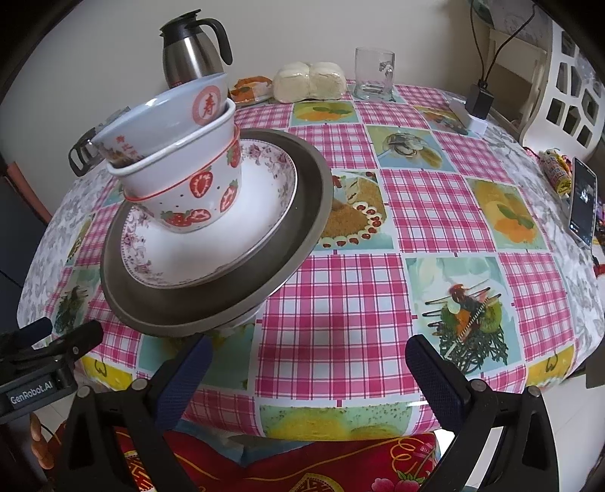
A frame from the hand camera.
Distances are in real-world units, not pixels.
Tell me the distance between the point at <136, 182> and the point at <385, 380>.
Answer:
223 millimeters or so.
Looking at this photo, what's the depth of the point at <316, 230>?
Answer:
It's roughly 148 millimeters from the lens.
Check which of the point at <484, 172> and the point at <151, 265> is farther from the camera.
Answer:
The point at <484, 172> is the more distant one.
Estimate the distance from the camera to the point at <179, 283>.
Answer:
Its depth is about 143 millimeters.
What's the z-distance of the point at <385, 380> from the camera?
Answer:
It's about 150 millimeters away.
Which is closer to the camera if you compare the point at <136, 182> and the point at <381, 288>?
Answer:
The point at <136, 182> is nearer.
